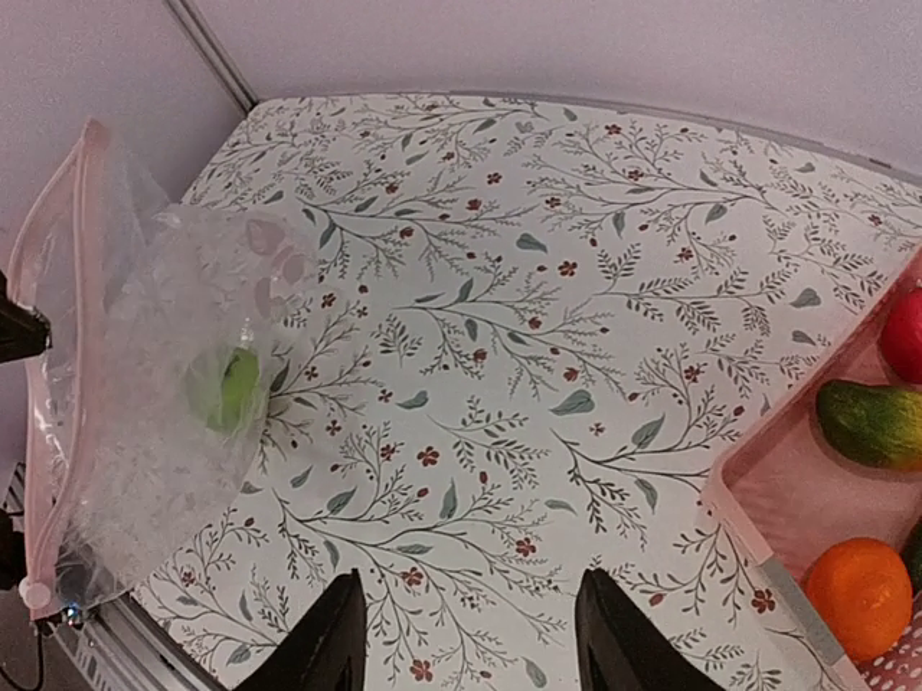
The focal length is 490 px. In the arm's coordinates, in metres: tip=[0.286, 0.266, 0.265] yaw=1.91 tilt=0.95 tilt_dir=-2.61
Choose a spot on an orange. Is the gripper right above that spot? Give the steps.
Orange: at (859, 589)
Where the gripper would land: (563, 580)
Offset right in the picture ~ 0.189 m
Offset up in the picture ~ -0.038 m
Picture right, in the arm's axes = (cos(yaw), sin(yaw)) = (cos(1.91), sin(1.91)) = (-0.333, 0.943)
Picture up, in the arm's axes = (-sin(yaw), cos(yaw)) = (-0.943, -0.333)
Move = offset right * picture right + offset up * picture up = 0.189 * (-0.333, 0.943) + (-0.038) * (-0.943, -0.333) = (-0.027, 0.191) m
Target = tip + move = (0.286, 0.266) + (-0.027, 0.191) = (0.259, 0.457) m
Length of the move = sqrt((-0.027)**2 + 0.191**2) = 0.193 m
Lined up (within 0.02 m)? 0.193 >= 0.02, so no
